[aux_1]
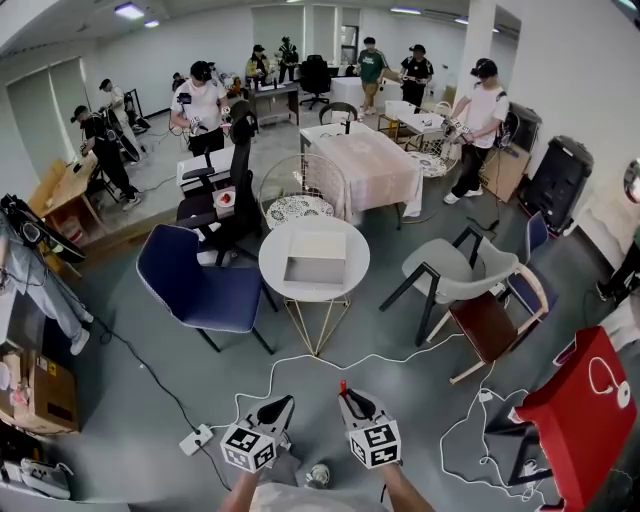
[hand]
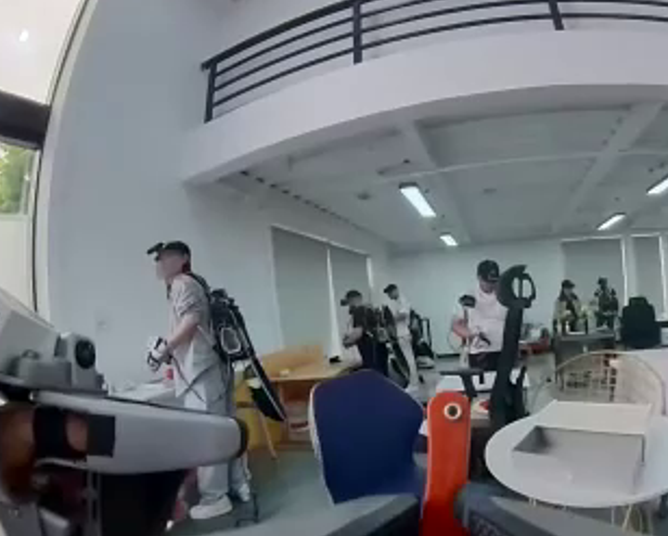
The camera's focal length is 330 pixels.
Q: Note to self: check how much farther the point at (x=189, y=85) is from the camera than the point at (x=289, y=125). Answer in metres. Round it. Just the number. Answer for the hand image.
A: 0.6
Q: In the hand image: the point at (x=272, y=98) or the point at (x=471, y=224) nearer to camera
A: point at (x=272, y=98)
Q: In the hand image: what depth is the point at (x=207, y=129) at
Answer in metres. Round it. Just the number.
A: 3.1
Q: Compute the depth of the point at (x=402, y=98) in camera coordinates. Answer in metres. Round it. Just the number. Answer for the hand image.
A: 2.2
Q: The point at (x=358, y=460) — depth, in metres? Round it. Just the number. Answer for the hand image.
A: 0.9
